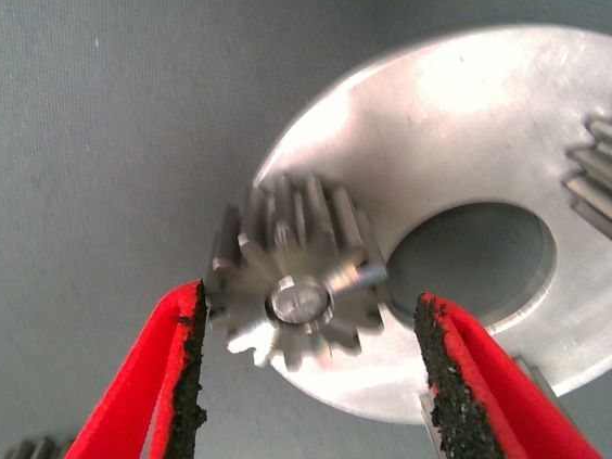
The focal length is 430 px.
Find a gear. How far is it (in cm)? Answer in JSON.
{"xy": [297, 277], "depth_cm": 8.8}
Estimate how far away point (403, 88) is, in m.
0.10
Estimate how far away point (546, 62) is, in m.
0.10
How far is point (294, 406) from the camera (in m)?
0.17
